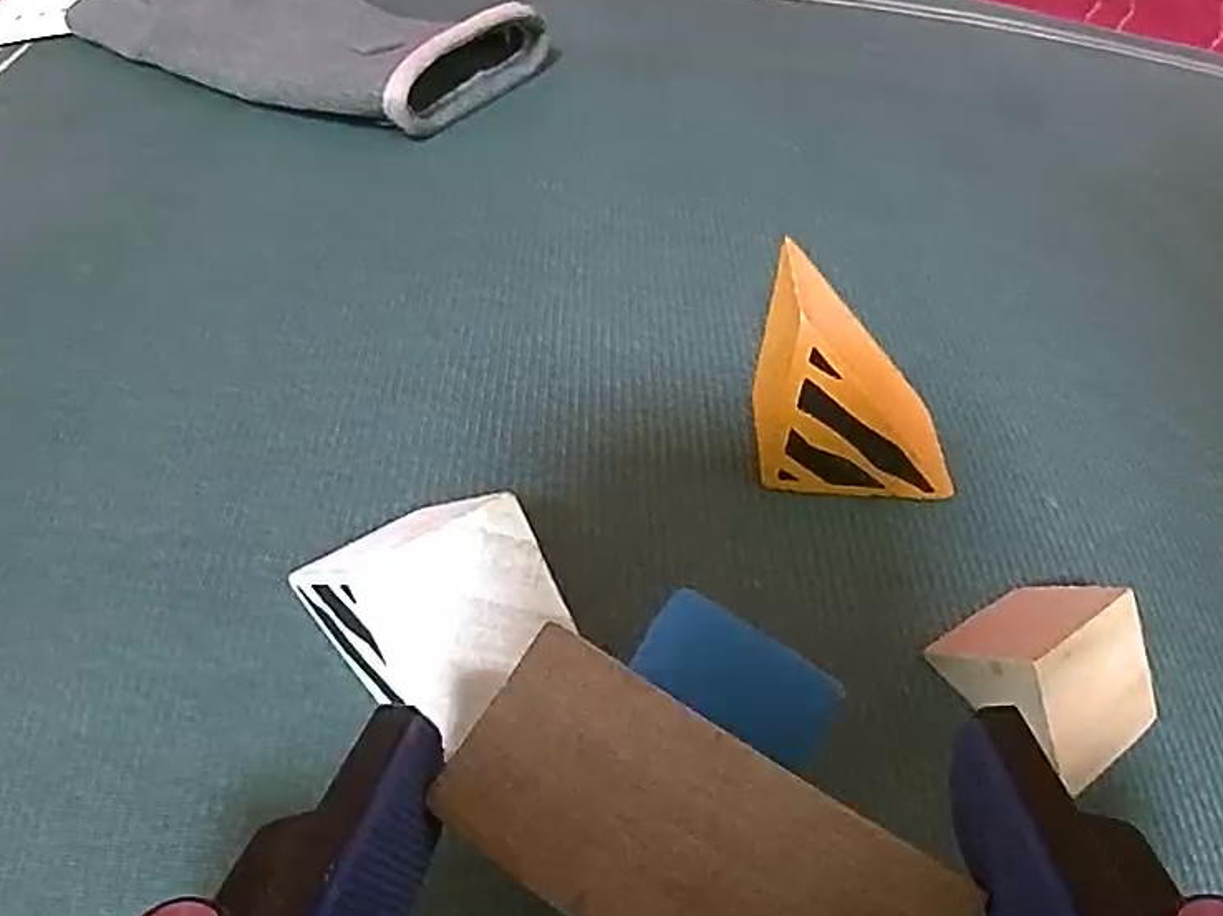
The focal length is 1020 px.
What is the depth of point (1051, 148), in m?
0.37
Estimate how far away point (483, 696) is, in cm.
14.5
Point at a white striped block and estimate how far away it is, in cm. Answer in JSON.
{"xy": [436, 593], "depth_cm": 14.3}
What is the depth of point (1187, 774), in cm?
16.5
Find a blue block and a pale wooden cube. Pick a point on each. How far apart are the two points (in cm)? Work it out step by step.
Blue block: at (743, 676), depth ≈ 14.2 cm
Pale wooden cube: at (1058, 676), depth ≈ 15.8 cm
Difference across the image ≈ 5.3 cm
Depth difference = 15.8 - 14.2 = 1.6 cm
Distance = √(difference across the image² + depth difference²) = √(5.3² + 1.6²) = 5.5 cm
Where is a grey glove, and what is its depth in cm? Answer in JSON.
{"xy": [320, 38], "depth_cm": 31.0}
